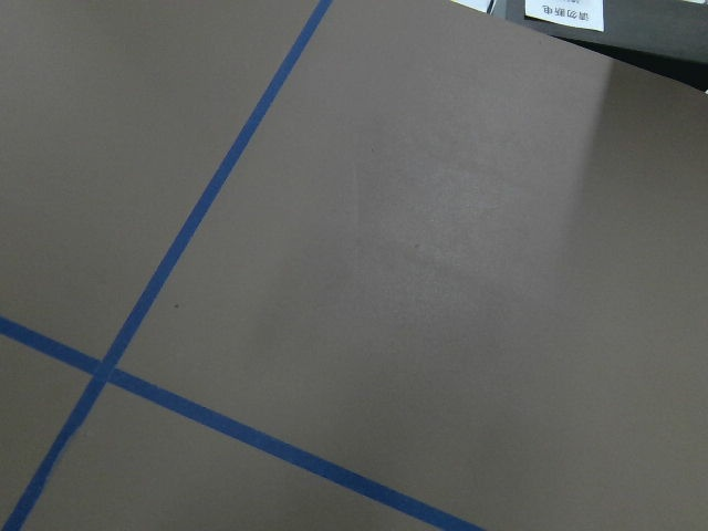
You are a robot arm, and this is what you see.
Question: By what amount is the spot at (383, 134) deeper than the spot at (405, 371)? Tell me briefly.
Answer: About 0.063 m.

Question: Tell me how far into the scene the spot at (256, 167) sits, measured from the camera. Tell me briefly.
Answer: Maybe 0.391 m.

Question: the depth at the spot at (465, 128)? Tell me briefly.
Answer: It's 0.415 m away.

